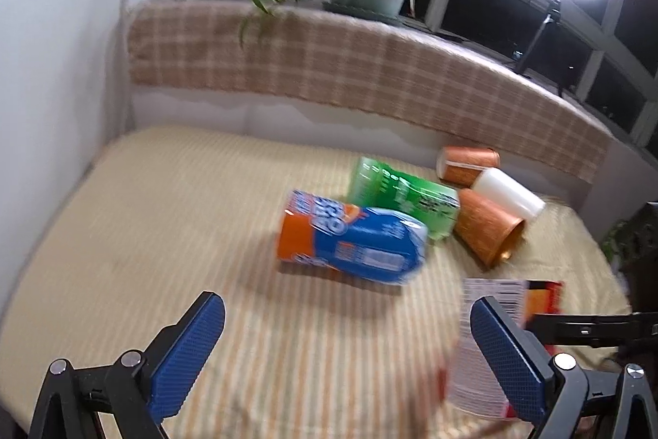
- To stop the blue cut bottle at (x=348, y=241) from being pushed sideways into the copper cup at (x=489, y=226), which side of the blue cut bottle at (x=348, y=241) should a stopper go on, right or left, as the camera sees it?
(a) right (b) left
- a
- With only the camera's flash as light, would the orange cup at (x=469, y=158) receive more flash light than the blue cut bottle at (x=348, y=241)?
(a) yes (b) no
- b
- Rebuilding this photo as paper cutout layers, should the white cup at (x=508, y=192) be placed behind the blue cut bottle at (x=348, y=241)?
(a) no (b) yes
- b
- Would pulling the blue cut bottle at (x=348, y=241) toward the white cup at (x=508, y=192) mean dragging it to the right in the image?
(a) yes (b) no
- a
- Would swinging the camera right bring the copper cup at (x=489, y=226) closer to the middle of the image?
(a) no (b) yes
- b
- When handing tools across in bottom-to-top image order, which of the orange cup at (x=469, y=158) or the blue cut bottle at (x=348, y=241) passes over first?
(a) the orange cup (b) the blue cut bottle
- b
